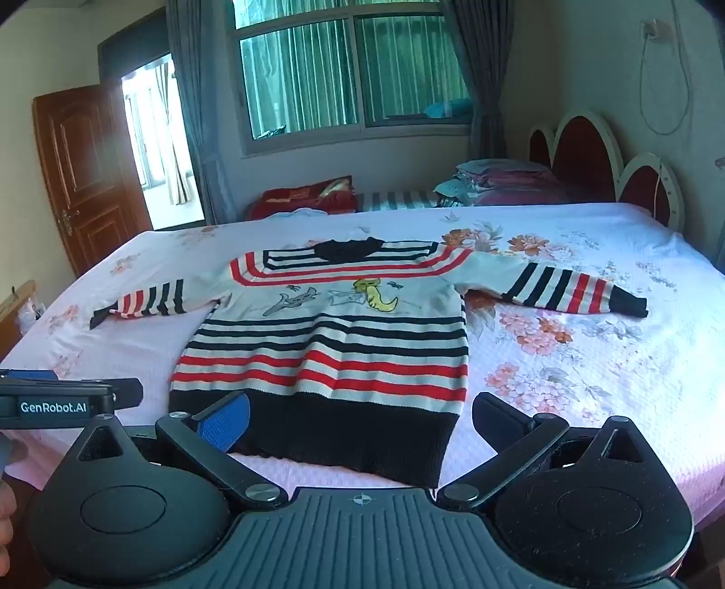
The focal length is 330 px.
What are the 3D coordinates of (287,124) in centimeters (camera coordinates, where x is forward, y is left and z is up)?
(216.0, 53.4, 137.8)

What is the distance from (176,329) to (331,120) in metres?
2.11

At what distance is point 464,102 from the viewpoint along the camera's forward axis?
2.13 metres

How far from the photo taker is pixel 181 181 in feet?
11.83

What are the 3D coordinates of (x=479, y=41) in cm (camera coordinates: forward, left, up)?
(153.3, -75.9, 172.8)

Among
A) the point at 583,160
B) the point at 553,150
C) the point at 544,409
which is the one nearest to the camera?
the point at 544,409

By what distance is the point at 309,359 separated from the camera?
0.44 m

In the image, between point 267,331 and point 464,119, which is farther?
point 464,119

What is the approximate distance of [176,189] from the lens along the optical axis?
143.20 inches

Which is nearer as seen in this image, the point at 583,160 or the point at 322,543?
the point at 322,543

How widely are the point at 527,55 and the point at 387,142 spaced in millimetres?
1194

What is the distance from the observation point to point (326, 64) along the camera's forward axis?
6.159ft

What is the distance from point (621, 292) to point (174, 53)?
2.67m

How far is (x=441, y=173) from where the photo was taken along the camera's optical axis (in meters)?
2.14

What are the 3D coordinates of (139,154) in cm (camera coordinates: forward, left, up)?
(347.4, 297.7, 213.8)

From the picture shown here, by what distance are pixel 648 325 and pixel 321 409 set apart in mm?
540

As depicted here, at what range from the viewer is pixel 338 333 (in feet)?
1.60

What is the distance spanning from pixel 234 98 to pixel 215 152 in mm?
425

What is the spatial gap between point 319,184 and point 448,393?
2022 millimetres

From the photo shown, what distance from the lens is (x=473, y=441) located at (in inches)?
12.68

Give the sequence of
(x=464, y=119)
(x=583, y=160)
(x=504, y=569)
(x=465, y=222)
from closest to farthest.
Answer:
(x=504, y=569), (x=465, y=222), (x=583, y=160), (x=464, y=119)

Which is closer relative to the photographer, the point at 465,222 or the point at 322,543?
the point at 322,543

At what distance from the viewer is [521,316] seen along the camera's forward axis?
0.49 meters
